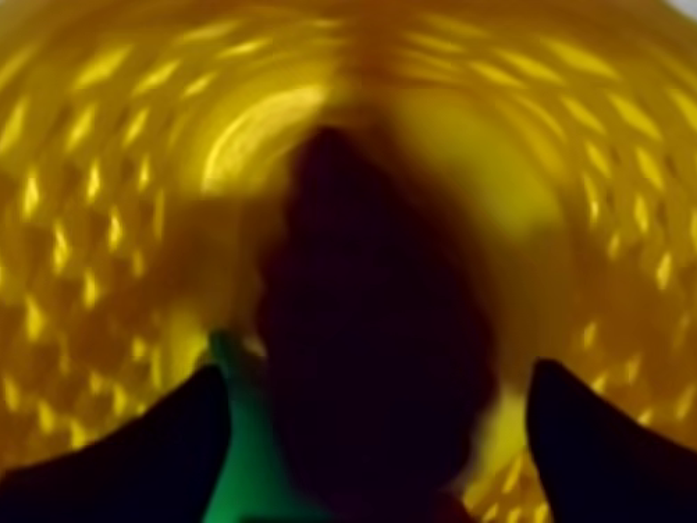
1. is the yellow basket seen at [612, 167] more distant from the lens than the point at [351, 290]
No
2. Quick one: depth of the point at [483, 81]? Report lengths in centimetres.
Approx. 14 centimetres
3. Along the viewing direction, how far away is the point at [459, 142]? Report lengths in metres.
Approx. 0.15 metres
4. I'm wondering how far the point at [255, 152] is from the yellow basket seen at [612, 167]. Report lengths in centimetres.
Approx. 10 centimetres
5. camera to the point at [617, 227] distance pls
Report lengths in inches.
Approx. 6 inches
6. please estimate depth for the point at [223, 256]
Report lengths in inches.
Approx. 7 inches
